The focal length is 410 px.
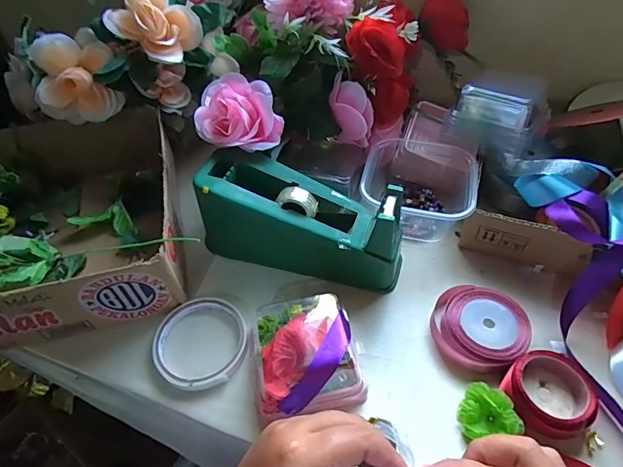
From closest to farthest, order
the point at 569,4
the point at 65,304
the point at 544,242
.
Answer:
the point at 65,304 < the point at 544,242 < the point at 569,4

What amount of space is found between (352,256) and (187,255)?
0.643 feet

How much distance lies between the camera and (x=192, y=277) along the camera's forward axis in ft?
1.449

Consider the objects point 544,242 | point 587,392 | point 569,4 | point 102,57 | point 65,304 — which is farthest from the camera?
point 569,4

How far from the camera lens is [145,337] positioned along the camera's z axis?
1.290 ft

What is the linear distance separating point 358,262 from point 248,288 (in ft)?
0.430

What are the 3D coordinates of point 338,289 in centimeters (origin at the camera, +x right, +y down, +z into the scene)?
(2.8, 5.9, 43.0)

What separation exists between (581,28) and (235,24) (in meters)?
0.466

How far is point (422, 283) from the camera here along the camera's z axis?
0.426m

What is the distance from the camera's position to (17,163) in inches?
19.21

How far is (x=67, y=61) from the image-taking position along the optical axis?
17.21 inches

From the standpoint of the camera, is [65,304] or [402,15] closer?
[65,304]

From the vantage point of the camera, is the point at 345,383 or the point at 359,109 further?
the point at 359,109

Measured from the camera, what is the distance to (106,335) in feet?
1.333

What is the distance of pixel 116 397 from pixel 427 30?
0.557 meters

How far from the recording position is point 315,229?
1.252 ft

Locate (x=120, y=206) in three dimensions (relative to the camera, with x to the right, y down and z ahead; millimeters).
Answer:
(-226, -32, 476)

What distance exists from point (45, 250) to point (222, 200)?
171 mm

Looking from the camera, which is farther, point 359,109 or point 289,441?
point 359,109

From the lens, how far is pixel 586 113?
458mm

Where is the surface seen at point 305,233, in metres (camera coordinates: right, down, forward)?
(-0.006, 0.000, 0.388)

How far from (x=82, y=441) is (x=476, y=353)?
83.3 cm

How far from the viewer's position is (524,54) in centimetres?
59.2
